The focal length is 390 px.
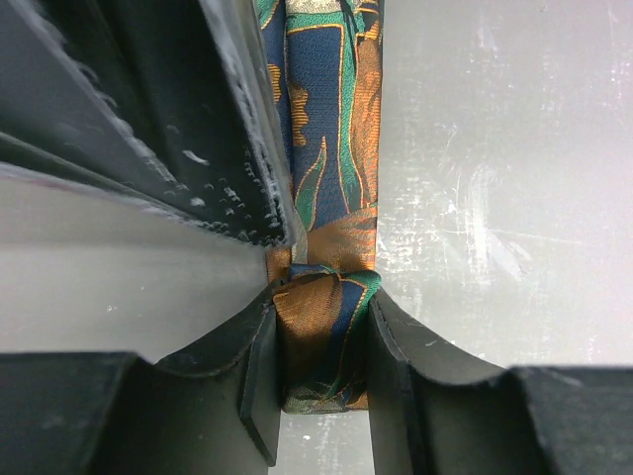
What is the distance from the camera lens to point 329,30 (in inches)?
4.98

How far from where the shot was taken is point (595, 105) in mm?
148

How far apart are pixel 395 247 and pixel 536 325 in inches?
2.70

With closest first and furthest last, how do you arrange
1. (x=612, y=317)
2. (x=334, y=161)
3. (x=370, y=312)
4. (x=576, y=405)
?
(x=576, y=405), (x=370, y=312), (x=334, y=161), (x=612, y=317)

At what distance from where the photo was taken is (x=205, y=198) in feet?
0.278

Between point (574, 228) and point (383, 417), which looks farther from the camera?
point (574, 228)

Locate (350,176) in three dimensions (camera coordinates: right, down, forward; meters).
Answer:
(0.010, -0.022, 0.137)

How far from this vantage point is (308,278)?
133mm

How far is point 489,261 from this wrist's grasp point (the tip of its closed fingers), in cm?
6.7

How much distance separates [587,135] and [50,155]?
0.571 feet

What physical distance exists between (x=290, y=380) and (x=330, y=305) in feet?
0.091

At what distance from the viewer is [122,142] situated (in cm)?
7.1

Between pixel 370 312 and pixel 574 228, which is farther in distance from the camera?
pixel 574 228

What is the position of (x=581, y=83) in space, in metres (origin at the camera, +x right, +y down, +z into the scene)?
(0.099, -0.059, 0.146)

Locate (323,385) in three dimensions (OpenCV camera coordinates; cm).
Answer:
(0.1, 4.8, 12.6)

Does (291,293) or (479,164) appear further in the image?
(479,164)

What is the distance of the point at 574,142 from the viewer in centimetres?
14.9

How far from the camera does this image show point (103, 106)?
0.216 ft

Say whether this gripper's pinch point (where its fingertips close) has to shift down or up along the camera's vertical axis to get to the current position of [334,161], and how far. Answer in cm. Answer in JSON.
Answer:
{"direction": "up", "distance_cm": 4.6}

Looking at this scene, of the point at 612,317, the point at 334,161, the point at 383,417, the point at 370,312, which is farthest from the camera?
the point at 612,317

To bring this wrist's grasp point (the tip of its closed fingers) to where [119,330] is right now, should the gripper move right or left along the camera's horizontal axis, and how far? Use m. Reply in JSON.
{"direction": "left", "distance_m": 0.082}

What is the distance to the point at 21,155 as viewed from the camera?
2.65 inches

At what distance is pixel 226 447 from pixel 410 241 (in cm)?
10.6

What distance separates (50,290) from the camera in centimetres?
14.9

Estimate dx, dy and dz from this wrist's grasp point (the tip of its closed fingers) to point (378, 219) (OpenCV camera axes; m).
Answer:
(0.021, -0.026, 0.001)

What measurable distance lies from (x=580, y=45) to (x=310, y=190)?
0.382 feet

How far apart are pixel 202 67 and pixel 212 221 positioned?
0.122ft
